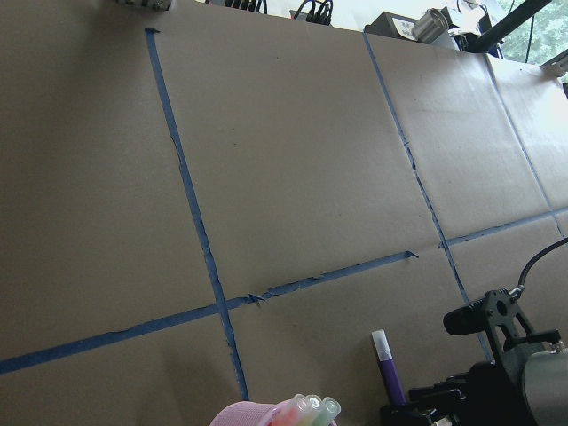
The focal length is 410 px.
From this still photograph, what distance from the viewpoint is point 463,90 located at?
2.855 ft

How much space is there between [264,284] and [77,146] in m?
0.239

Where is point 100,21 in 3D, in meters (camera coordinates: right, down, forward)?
(-0.209, -0.220, 0.468)

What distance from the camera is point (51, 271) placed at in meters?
0.359

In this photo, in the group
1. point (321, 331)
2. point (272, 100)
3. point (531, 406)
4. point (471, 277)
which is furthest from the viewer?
point (471, 277)

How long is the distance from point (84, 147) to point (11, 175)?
0.070 m

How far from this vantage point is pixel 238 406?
38.6 cm

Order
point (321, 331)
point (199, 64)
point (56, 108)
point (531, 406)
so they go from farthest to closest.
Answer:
1. point (199, 64)
2. point (321, 331)
3. point (56, 108)
4. point (531, 406)

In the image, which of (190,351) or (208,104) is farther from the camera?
(208,104)

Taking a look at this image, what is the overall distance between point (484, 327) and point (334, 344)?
168mm

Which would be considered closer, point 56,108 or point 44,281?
point 44,281

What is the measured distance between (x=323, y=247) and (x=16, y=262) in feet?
1.079

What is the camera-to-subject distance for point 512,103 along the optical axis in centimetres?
97.7

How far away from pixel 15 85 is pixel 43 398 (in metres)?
0.287

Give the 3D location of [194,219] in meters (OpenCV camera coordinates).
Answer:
(-0.097, 0.005, 0.446)

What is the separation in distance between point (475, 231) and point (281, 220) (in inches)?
15.50

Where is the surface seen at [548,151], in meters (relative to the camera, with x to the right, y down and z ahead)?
(0.638, -0.154, 0.993)

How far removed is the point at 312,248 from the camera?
51.6 cm

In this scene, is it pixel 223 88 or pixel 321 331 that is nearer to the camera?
pixel 321 331

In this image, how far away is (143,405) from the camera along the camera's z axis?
0.360 m

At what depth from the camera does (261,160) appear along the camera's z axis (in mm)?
522

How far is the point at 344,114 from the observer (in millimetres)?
638

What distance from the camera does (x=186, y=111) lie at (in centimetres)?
48.8
